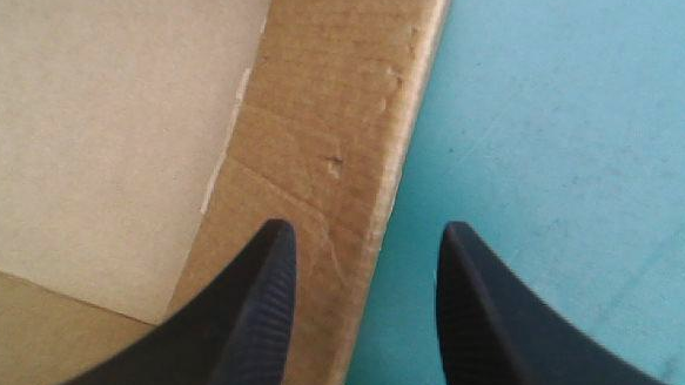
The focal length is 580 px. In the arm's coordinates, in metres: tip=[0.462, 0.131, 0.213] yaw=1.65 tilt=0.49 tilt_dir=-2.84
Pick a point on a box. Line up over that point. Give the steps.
Box: pixel (210, 54)
Spot straight below the gripper: (371, 254)
Error right in the picture ≈ -0.083 m
Error up in the picture ≈ 0.071 m
Picture right, in the arm's axes = (cos(yaw), sin(yaw)) = (cos(1.65), sin(1.65)) = (-0.079, 0.997)
Picture up, in the arm's axes = (-sin(yaw), cos(yaw)) = (-0.997, -0.079)
Move = error right × picture right + error up × picture up = -0.083 × (-0.079, 0.997) + 0.071 × (-0.997, -0.079) = (-0.064, -0.088) m
Target = tip + move = (0.462, 0.131) + (-0.064, -0.088) = (0.398, 0.043) m
Length of the move = √((-0.064)² + (-0.088)²) = 0.109 m
Lined up before the move (within 0.02 m)? 0.109 ≥ 0.02, so no
